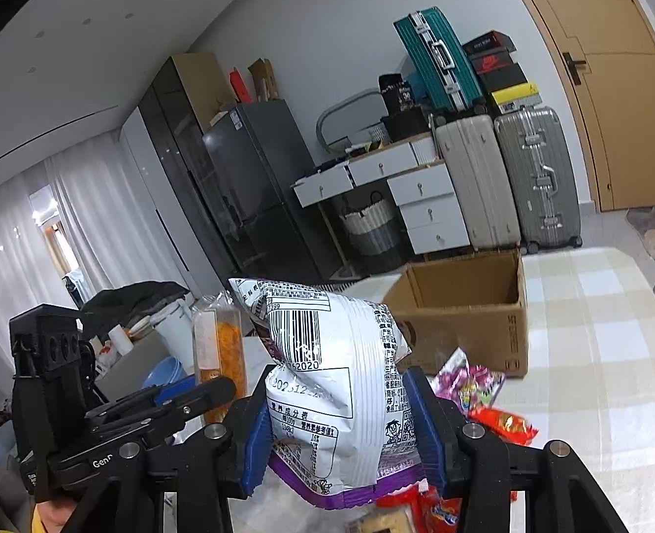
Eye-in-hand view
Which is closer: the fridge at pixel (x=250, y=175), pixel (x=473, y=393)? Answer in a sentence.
Of the fridge at pixel (x=250, y=175) and pixel (x=473, y=393), the one in front from the camera's view is pixel (x=473, y=393).
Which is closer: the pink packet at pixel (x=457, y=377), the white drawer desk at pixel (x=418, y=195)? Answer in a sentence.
Of the pink packet at pixel (x=457, y=377) and the white drawer desk at pixel (x=418, y=195), the one in front from the camera's view is the pink packet.
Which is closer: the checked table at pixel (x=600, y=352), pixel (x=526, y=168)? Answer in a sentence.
Of the checked table at pixel (x=600, y=352) and pixel (x=526, y=168), the one in front from the camera's view is the checked table at pixel (x=600, y=352).
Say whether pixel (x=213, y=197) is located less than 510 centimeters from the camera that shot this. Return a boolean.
true
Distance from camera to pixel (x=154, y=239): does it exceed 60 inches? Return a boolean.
true
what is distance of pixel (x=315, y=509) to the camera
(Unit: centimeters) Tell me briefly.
Measured from the camera, pixel (x=315, y=509) is 26.5 centimeters away.
